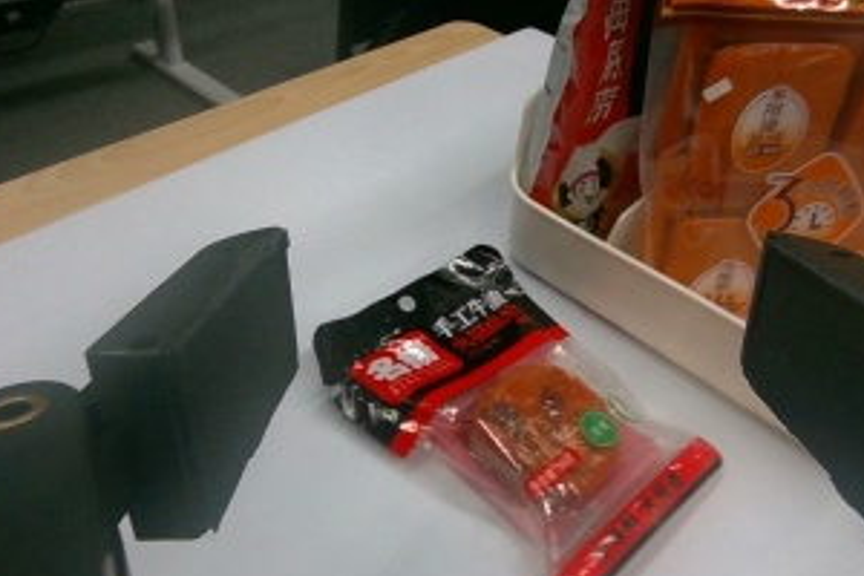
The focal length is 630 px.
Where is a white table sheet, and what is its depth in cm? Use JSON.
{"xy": [361, 551], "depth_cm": 22.6}
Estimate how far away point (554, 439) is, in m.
0.247
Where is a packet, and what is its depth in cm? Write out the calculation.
Position in the image: (456, 375)
Endpoints: (393, 295), (641, 543)
Size in the image = sqrt((641 - 393)^2 + (543 - 295)^2) = 351 px
Real size ≈ 15.2 cm
Depth = focal length * real size / size in the image = 630 * 15.2 / 351 = 27.3 cm
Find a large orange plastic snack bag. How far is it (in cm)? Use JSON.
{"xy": [839, 59], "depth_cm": 24.9}
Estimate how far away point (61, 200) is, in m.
0.356
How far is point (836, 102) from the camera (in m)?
0.259
